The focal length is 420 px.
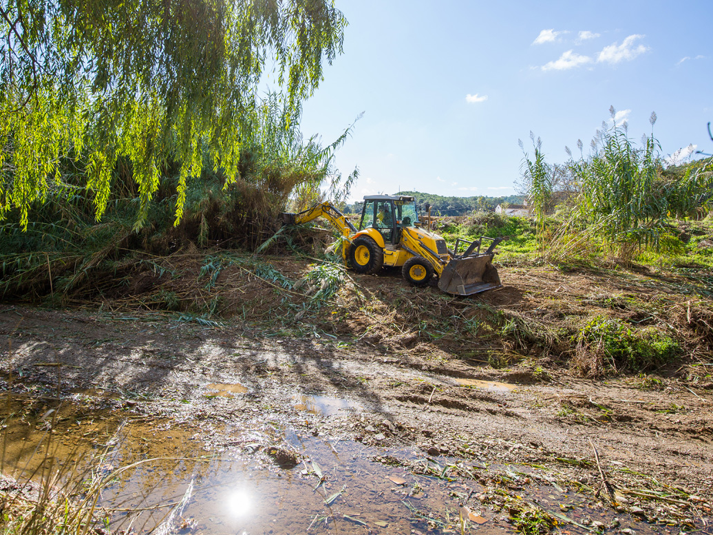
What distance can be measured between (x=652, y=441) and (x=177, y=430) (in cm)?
368

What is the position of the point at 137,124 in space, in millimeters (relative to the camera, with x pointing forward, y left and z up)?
(4249, 2202, 1438)

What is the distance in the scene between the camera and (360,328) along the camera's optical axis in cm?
603

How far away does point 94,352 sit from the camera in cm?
457

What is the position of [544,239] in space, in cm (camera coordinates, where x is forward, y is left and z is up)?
(1035, -460, 68)

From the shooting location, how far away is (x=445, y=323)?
616 cm

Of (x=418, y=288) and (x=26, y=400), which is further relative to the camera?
(x=418, y=288)

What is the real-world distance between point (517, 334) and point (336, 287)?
117 inches

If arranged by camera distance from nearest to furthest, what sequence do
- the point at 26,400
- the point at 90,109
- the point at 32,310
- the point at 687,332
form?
1. the point at 26,400
2. the point at 90,109
3. the point at 687,332
4. the point at 32,310

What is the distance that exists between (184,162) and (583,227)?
8.96 metres

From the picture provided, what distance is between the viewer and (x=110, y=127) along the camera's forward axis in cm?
395

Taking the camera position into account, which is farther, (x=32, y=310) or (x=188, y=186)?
(x=188, y=186)

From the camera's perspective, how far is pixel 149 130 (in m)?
4.30

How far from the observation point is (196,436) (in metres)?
2.99

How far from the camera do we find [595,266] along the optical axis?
30.3 ft

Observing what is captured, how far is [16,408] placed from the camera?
3.20m

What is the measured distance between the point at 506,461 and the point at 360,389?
5.09 feet

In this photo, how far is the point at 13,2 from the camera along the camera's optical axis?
3.50 m

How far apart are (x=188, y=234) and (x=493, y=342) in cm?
600

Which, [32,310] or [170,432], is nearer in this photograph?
[170,432]

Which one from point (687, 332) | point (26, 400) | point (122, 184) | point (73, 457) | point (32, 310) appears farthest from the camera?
point (122, 184)

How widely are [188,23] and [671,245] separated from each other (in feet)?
32.8

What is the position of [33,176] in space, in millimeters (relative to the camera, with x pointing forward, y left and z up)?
(4338, 3312, 931)
